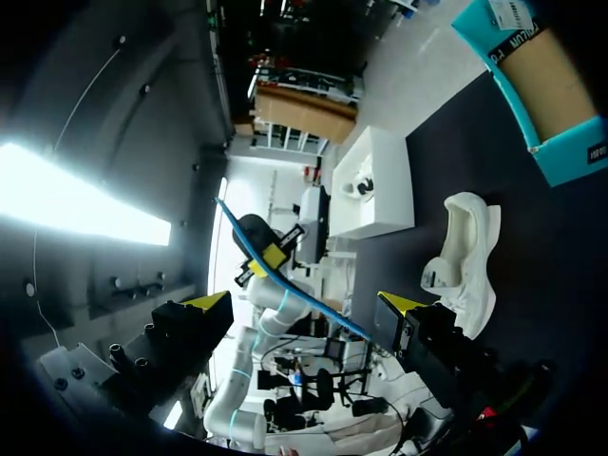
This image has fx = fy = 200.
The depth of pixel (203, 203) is 4.75 metres.
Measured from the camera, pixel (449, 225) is 0.30 metres away.
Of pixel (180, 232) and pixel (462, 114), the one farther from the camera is pixel (180, 232).
